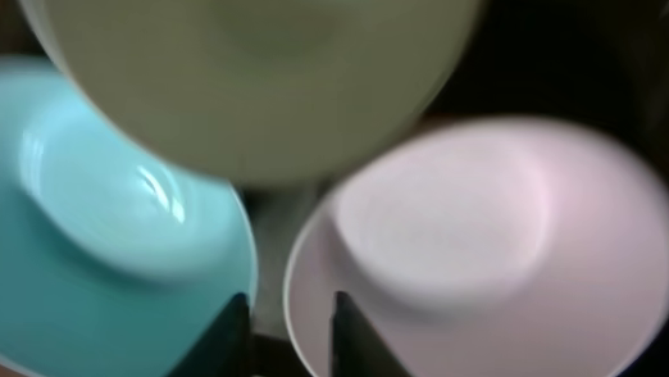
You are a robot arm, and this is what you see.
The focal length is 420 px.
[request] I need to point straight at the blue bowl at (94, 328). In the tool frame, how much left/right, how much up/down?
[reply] left 8.2 cm, down 6.0 cm
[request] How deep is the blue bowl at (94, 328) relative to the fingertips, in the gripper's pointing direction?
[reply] 6.1 cm
